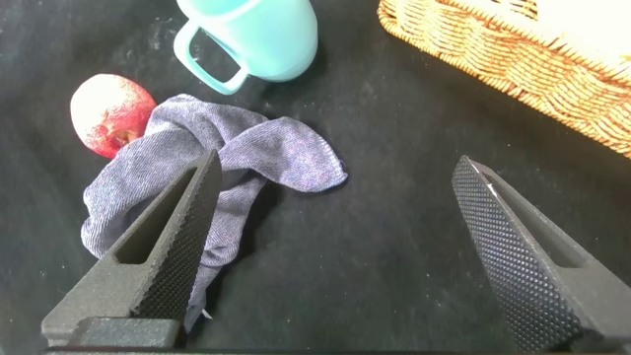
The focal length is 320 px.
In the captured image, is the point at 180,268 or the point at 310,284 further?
the point at 310,284

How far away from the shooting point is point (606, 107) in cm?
17.5

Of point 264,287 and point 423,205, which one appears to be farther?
point 264,287

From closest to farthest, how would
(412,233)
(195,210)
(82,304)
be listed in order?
(82,304), (195,210), (412,233)

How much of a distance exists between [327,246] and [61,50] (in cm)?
40.0

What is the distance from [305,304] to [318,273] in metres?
0.03

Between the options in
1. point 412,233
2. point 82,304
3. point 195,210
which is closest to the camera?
point 82,304

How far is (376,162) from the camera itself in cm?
24.2

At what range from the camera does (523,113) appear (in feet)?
0.71

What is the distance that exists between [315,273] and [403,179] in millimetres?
95

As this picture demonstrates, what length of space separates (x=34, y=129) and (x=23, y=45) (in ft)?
0.42

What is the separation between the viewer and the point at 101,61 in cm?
35.7

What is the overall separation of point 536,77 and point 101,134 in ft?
1.05

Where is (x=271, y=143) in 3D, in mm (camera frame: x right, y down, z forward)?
(-32, -28, 245)

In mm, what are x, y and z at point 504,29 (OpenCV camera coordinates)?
(105, -84, 175)

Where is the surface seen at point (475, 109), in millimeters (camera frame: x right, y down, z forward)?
(116, -51, 227)

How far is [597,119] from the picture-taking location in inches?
7.35

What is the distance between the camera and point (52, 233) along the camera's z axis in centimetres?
32.5

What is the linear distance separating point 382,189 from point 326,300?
90mm

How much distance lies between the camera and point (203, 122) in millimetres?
250

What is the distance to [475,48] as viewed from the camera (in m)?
0.21

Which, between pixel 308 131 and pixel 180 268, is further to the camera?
pixel 308 131

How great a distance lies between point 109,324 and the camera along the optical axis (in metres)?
0.06
